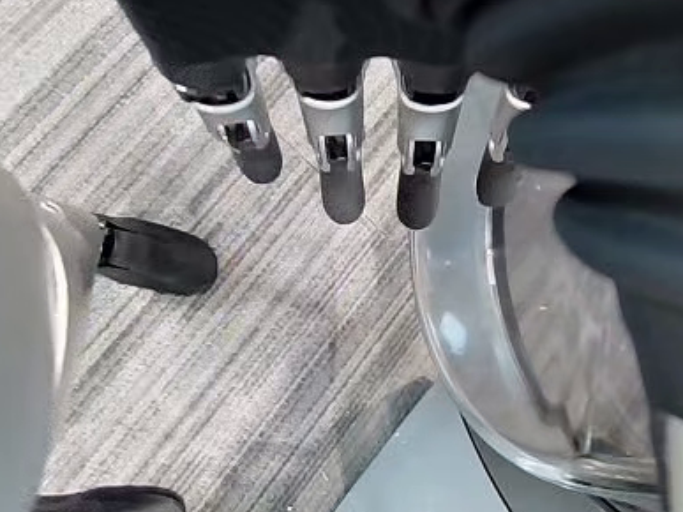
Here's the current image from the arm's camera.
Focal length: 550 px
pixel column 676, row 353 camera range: 6.4 centimeters.
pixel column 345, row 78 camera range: 13.1 centimeters.
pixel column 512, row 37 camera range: 6.4 centimeters.
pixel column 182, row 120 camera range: 61.5 centimeters.
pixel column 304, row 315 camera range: 63.9 centimeters.
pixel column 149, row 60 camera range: 61.5 centimeters.
